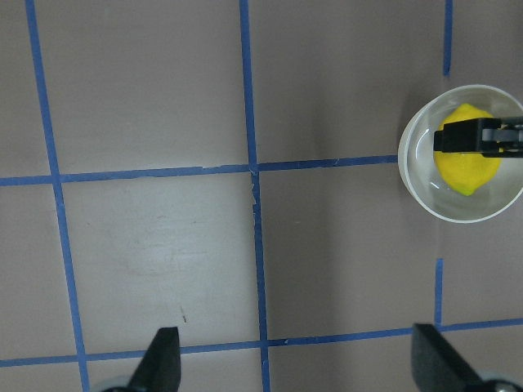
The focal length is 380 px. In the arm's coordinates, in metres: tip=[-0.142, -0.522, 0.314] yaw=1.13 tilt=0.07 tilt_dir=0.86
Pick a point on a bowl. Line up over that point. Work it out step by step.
Bowl: pixel (447, 204)
Going straight down, the gripper lands at: (258, 210)
Offset right in the picture ≈ 0.224 m
Offset up in the picture ≈ 0.005 m
Picture right, in the arm's axes = (cos(yaw), sin(yaw)) = (cos(1.13), sin(1.13)) = (0.427, 0.904)
Picture up, in the arm's axes = (-sin(yaw), cos(yaw)) = (-0.904, 0.427)
Move = offset right × picture right + offset up × picture up = 0.224 × (0.427, 0.904) + 0.005 × (-0.904, 0.427) = (0.091, 0.205) m
New position = tip + move = (-0.142, -0.522) + (0.091, 0.205) = (-0.051, -0.317) m
Distance to move = √(0.091² + 0.205²) = 0.224 m
Lined up to begin with (within 0.02 m)? 0.224 ≥ 0.02, so no
